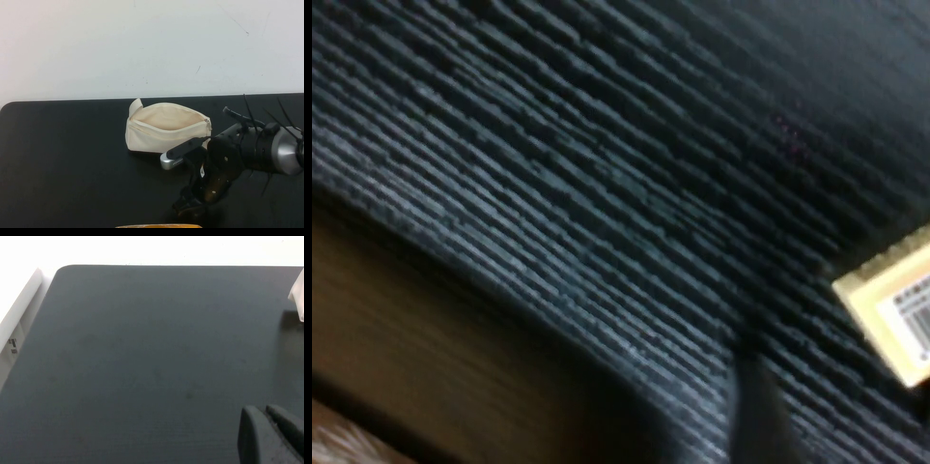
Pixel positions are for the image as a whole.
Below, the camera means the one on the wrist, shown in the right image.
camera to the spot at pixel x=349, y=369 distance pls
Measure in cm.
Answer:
13.6
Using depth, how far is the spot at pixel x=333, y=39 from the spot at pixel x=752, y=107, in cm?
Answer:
8.7
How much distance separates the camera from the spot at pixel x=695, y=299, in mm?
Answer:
125
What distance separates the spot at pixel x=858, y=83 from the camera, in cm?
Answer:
11.4
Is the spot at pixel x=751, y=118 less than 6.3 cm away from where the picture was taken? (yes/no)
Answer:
No.
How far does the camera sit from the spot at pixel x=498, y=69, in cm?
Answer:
12.0
